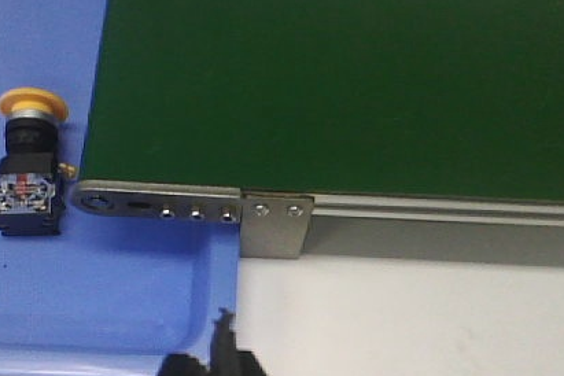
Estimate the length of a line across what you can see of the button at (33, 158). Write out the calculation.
True size ≈ 8.2 cm
Edge pixels: (24, 235), (42, 89)
Size in the image = √((42 − 24)² + (235 − 89)²) = 147 px
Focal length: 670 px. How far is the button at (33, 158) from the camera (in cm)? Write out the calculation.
Depth = focal length × true size ÷ size in the image = 670 × 8.2 ÷ 147 = 37.4 cm
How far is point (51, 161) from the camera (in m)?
0.361
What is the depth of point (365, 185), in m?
0.308
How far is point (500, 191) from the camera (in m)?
0.305
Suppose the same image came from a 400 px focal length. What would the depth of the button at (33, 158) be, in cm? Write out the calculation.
Depth = focal length × true size ÷ size in the image = 400 × 8.2 ÷ 147 = 22.3 cm
